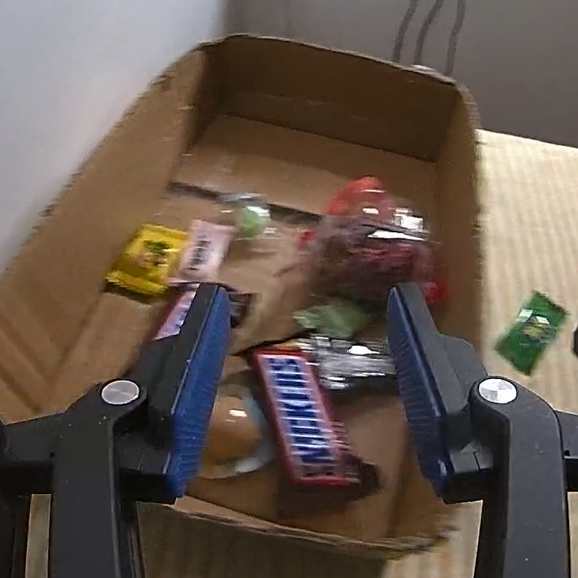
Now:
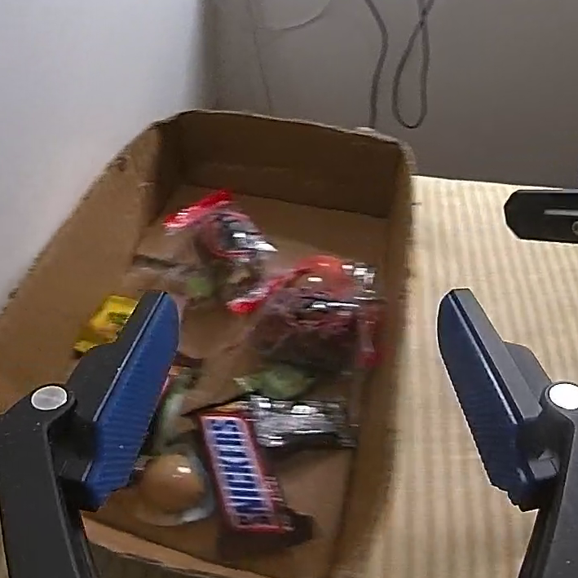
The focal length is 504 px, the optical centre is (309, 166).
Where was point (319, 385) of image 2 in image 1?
[377, 323]
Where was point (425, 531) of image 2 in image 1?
hidden
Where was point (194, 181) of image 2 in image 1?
[233, 111]
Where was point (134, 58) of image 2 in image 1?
out of view
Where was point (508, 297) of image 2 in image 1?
[551, 251]
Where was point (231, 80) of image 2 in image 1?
[255, 19]
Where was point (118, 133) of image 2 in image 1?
[148, 60]
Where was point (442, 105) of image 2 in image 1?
[466, 65]
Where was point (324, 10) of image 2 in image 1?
out of view
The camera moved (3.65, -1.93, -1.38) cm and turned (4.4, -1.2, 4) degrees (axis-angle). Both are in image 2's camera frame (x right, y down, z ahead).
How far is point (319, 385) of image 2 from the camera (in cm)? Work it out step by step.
In image 1: (377, 323)
Lens distortion: too large to triangulate
Depth by eye ≈ 23.3 cm
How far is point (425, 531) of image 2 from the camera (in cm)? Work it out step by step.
In image 1: hidden, so can't triangulate
Depth by eye ≈ 17.5 cm
